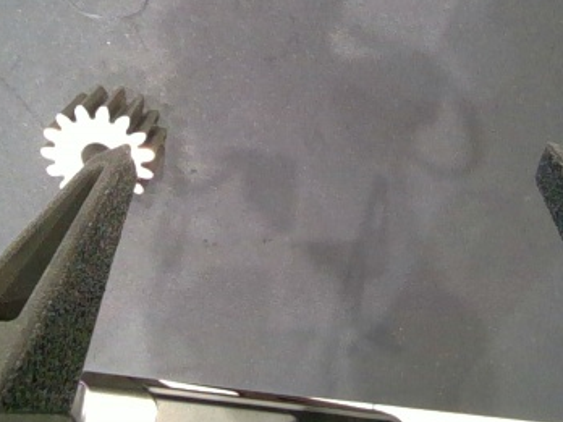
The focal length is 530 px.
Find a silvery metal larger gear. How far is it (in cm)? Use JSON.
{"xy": [99, 125], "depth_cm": 23.0}
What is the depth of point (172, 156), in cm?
27.2
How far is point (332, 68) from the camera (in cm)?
25.3
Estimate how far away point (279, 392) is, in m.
0.35
